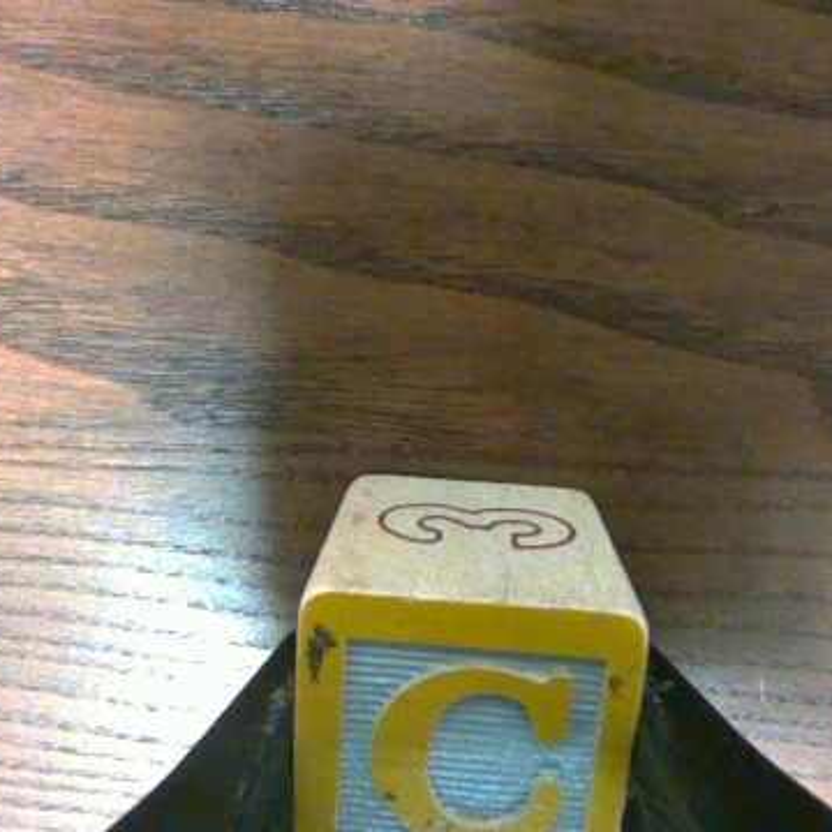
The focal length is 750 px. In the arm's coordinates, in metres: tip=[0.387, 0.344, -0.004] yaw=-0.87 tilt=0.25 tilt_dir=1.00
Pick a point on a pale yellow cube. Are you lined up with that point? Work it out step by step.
Pale yellow cube: pixel (474, 620)
Going straight down, the gripper lands at: (437, 687)
Error right in the picture: about 0.005 m
Error up in the picture: about 0.022 m
Picture right, in the arm's axes = (cos(yaw), sin(yaw)) = (cos(-0.87), sin(-0.87)) = (0.645, -0.764)
Picture up, in the arm's axes = (-sin(yaw), cos(yaw)) = (0.764, 0.645)
Move = error right * picture right + error up * picture up = 0.005 * (0.645, -0.764) + 0.022 * (0.764, 0.645) = (0.020, 0.010) m
Target = tip + move = (0.387, 0.344) + (0.020, 0.010) = (0.407, 0.354) m
Distance to move = sqrt(0.020^2 + 0.010^2) = 0.022 m
Lined up (within 0.02 m)? 0.022 >= 0.02, so no
